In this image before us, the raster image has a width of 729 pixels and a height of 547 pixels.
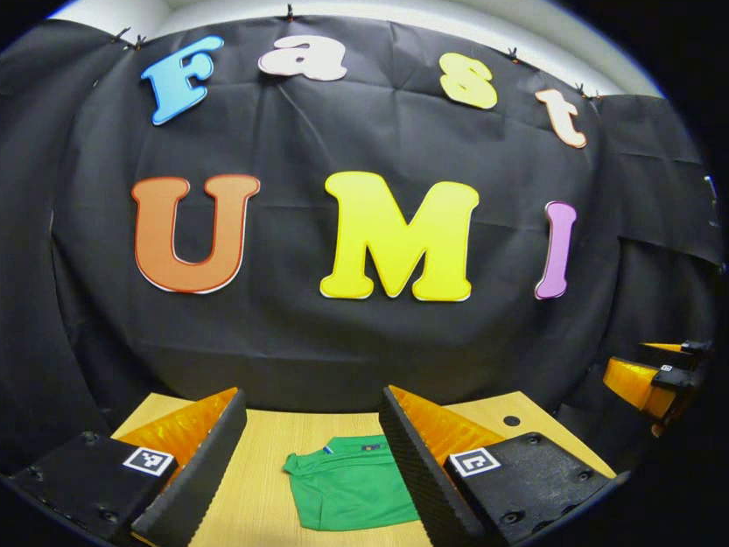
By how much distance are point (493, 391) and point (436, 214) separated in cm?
56.4

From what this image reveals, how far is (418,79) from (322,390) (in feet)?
2.667

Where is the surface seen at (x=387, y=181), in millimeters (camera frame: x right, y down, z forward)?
(46, -191, 491)

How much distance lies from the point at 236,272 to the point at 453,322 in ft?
1.484

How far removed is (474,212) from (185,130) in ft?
1.997

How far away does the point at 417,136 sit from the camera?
0.471 m

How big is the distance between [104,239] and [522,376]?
1115 mm

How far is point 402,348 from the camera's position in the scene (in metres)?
0.576

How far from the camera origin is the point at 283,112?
43.3 centimetres

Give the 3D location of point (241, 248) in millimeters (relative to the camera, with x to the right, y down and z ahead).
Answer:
(-217, -53, 459)

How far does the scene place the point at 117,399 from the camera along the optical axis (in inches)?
16.99

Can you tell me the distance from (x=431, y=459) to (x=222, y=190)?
0.516 meters

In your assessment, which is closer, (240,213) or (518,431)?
(240,213)

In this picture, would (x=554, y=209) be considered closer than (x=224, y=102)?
No

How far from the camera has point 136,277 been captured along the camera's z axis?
42.4 centimetres

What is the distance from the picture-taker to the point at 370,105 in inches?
17.59

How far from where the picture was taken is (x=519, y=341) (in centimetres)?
63.7

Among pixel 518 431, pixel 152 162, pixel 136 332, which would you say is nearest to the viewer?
pixel 152 162

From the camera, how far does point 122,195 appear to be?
38.2 centimetres

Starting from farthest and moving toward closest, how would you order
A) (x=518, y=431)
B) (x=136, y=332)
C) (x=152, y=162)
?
(x=518, y=431), (x=136, y=332), (x=152, y=162)

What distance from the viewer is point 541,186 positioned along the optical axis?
0.552 metres

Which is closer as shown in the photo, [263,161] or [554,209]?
[263,161]

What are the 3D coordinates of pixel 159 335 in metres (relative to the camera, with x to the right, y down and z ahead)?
(-0.427, 0.150, 0.461)
